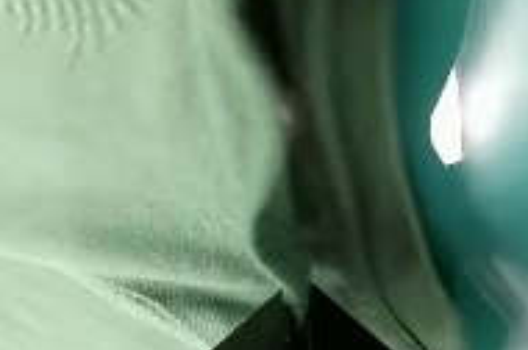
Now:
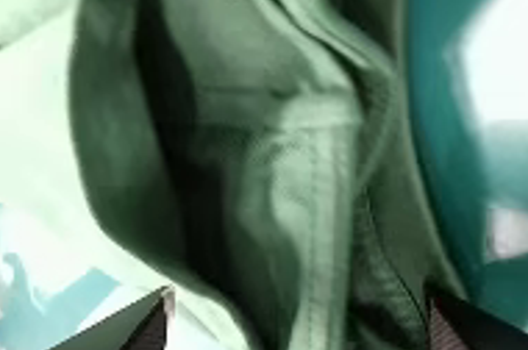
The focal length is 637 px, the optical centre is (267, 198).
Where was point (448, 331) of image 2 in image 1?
on the gripper
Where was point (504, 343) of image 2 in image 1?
on the gripper
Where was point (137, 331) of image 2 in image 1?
on the gripper
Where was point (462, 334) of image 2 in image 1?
on the gripper
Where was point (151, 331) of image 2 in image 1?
on the gripper
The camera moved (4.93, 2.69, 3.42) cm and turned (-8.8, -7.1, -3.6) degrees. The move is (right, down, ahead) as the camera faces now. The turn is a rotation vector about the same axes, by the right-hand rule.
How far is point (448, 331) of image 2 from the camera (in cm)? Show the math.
In image 1: it moves with the camera, so can't triangulate
Depth: about 17.1 cm
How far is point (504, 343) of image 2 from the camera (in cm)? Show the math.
In image 1: it moves with the camera, so can't triangulate
Depth: about 14.9 cm
